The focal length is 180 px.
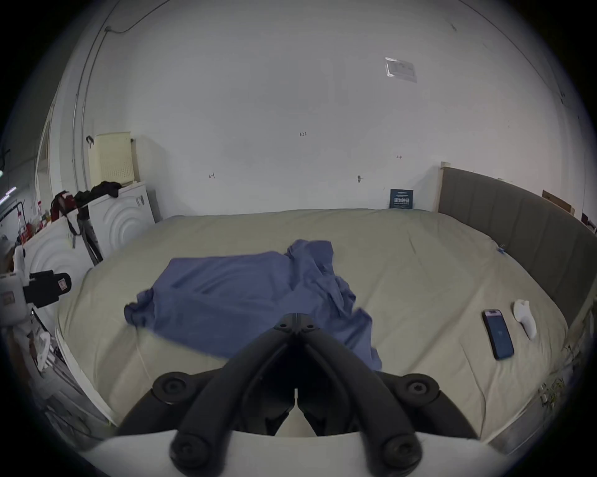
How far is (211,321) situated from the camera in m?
0.335

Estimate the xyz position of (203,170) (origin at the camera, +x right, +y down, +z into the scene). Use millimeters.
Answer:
(-672, -480, 1069)

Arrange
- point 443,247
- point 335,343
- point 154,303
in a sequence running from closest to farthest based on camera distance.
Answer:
point 335,343 → point 154,303 → point 443,247

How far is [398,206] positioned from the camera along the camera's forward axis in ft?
3.513

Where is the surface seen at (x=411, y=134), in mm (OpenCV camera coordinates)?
(732, -673, 860)

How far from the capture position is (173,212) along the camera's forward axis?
1223 millimetres

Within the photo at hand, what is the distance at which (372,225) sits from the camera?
30.37 inches

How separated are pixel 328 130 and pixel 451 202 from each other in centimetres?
86.8

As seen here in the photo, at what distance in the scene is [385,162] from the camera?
0.966 m

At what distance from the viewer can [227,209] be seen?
1.180 metres

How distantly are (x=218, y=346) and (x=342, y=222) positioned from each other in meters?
0.720

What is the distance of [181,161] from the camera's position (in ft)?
3.416

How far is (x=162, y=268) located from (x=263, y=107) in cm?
101.8

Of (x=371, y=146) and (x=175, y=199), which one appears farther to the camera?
(x=175, y=199)

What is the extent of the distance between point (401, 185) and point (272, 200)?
2.853 feet

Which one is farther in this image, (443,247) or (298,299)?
(443,247)

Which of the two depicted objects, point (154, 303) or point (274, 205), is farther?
point (274, 205)

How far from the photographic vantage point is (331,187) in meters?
1.066

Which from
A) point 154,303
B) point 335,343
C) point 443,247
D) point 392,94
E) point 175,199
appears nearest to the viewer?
point 335,343

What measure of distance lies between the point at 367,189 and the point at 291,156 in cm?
51.9

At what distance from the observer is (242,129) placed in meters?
0.942

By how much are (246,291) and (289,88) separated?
111.6 centimetres

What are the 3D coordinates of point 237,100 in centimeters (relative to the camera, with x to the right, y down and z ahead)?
(-38.8, -88.1, 85.1)
